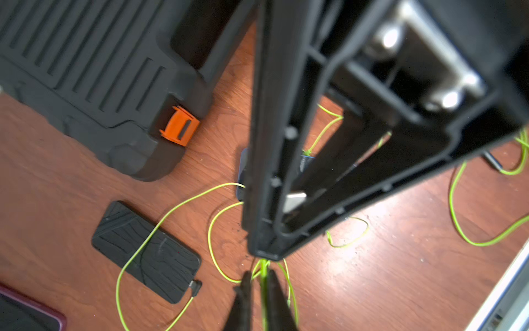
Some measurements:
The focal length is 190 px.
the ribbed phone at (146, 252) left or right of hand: left
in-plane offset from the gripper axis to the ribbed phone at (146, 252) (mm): left by 160 / down by 124
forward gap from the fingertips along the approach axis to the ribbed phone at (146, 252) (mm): 121
